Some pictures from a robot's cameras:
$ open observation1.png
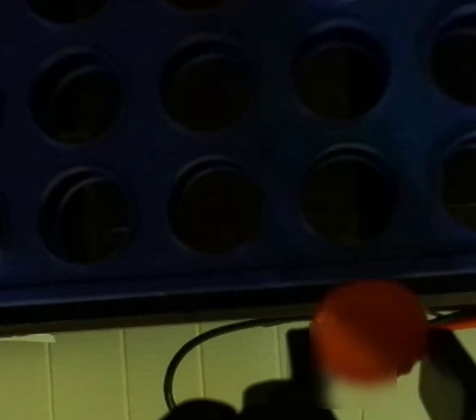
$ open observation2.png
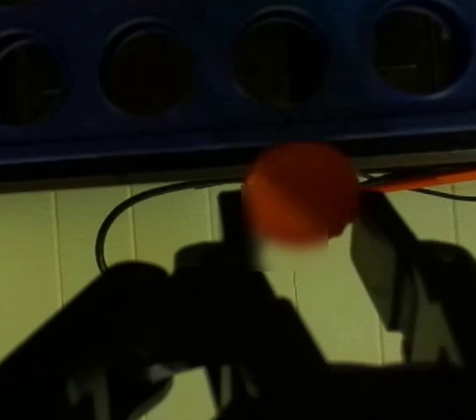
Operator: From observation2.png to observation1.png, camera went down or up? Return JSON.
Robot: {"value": "up"}
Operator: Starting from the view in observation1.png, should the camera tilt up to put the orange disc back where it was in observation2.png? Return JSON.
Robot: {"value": "no"}
